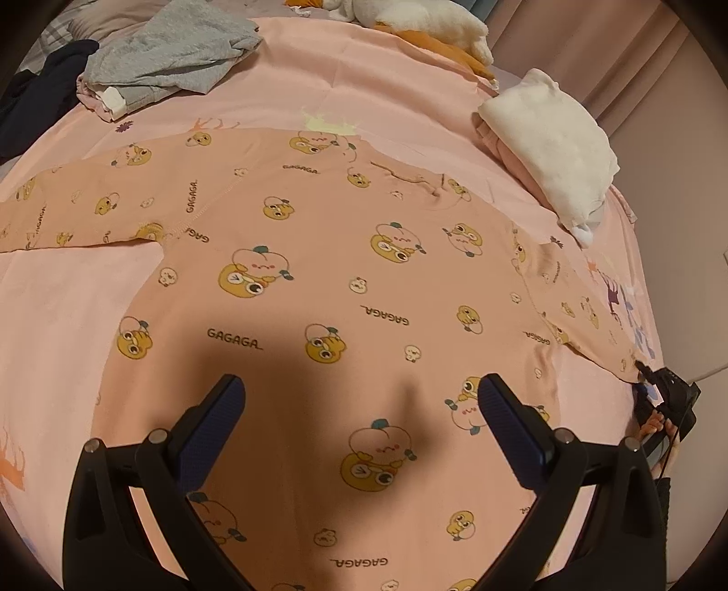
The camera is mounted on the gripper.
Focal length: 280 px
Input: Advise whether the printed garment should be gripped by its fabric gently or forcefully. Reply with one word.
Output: gently
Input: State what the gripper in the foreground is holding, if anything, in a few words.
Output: nothing, its jaws are empty
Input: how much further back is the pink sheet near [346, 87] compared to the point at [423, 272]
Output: Just about 120 mm.
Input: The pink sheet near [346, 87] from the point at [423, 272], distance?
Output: roughly 331 mm
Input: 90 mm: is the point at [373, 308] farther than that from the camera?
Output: yes
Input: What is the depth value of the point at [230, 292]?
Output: It's about 157 mm away.
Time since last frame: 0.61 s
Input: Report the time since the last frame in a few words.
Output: 0.61 s
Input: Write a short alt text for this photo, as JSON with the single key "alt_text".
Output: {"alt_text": "A long-sleeved top with a cartoon print spread out on a bed, seen from above a black gripper."}
